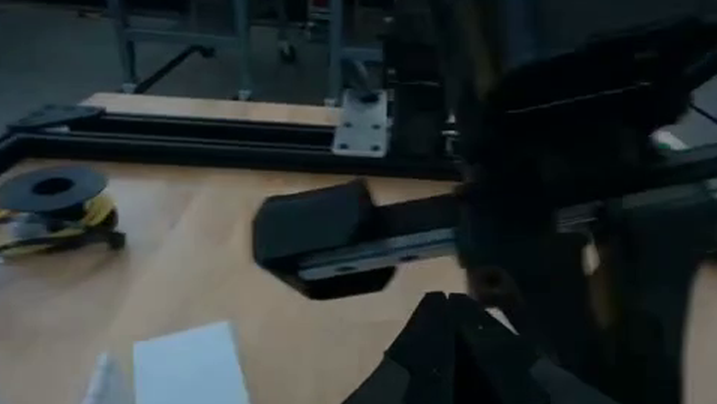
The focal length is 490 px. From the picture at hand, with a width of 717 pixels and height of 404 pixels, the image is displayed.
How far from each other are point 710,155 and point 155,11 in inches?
151.70

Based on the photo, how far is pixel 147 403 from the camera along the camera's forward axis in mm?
240

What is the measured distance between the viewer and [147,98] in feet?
2.047

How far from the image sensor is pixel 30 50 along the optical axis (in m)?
3.391

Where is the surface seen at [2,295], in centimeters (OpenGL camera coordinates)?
(-21.6, -5.7, -31.6)

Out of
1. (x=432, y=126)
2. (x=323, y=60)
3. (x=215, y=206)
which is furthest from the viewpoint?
(x=323, y=60)

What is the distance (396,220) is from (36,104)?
2.989 m

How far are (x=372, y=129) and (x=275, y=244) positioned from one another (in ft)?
1.274

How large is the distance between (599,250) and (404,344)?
0.238 ft

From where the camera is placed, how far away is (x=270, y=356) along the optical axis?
274 millimetres

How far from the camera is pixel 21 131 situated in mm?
479

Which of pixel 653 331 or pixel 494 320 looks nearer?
pixel 494 320

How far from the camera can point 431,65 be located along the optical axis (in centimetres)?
42.0

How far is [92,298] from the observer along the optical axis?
0.315 m

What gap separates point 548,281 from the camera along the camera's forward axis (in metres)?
0.121

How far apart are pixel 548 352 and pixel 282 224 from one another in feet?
0.257

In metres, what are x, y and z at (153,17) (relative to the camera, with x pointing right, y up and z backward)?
(-1.341, 1.216, -3.435)

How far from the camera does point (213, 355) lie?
26.7 centimetres

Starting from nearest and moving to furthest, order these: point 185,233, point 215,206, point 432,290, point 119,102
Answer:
point 432,290, point 185,233, point 215,206, point 119,102

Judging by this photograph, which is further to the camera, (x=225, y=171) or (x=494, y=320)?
(x=225, y=171)

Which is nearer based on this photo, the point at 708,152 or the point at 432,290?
the point at 708,152

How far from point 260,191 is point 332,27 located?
2.226 metres

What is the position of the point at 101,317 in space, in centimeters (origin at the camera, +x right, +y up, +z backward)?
(-15.2, -6.9, -30.1)
